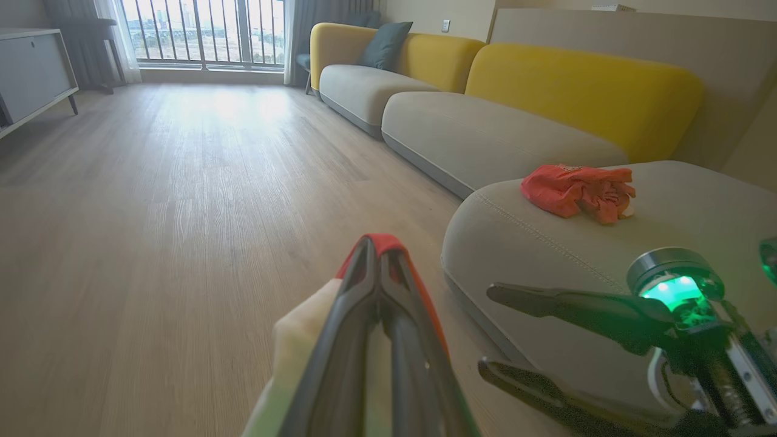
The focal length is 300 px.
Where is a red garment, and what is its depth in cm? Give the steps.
Pixel: (565, 189)
Endpoints: (577, 213), (579, 167)
Size in the image = √((579 - 577)² + (213 - 167)²) = 46 px
Physical size ≈ 8.6 cm
Depth = focal length × physical size / size in the image = 300 × 8.6 / 46 = 56.1 cm
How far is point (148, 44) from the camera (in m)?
2.831
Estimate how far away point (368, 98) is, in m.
1.906
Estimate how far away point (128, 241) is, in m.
0.900
